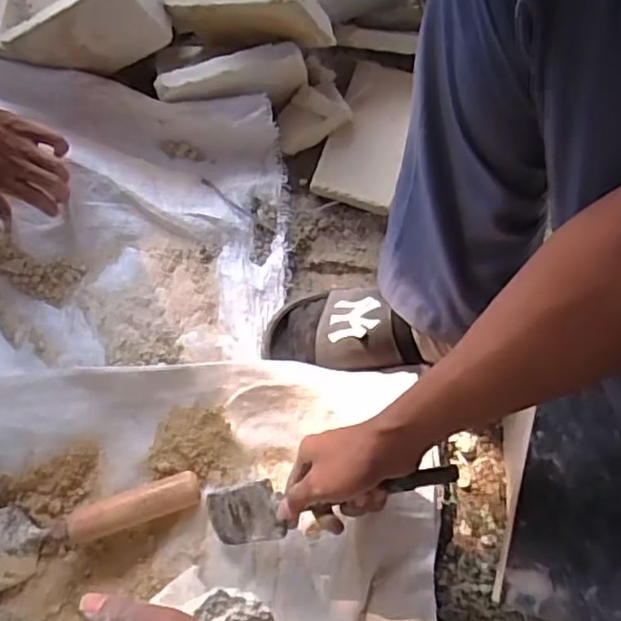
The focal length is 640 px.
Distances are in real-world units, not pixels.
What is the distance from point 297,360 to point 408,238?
166mm

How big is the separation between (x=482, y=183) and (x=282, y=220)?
1.000 ft

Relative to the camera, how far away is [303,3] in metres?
0.664

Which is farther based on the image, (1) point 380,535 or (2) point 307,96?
(2) point 307,96

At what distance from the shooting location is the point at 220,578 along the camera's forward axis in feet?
2.041

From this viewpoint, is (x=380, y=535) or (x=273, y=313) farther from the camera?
(x=273, y=313)

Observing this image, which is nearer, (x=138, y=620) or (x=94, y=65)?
(x=138, y=620)

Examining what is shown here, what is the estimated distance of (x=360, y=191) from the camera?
2.447 feet

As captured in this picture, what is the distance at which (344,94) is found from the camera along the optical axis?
82.9 cm

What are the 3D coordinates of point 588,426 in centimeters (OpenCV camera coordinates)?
(23.7, 9.9, 55.0)

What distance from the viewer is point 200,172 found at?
0.770m

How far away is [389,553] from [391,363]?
0.178 m

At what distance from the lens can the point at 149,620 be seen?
16.17 inches

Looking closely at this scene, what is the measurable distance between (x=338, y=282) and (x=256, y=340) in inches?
4.84

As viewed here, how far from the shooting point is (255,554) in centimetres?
62.7

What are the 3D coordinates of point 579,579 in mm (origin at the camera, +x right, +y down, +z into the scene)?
(211, 210, 512)

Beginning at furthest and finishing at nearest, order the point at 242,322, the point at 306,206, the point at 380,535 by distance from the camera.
the point at 306,206
the point at 242,322
the point at 380,535

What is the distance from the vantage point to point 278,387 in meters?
0.637

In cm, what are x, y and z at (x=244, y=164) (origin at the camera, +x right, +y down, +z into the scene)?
(-8.2, -18.1, 78.1)

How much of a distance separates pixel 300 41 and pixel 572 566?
614 mm

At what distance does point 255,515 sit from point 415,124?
378 millimetres

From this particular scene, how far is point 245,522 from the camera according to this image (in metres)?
0.606

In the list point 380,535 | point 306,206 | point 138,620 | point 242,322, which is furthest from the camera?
point 306,206
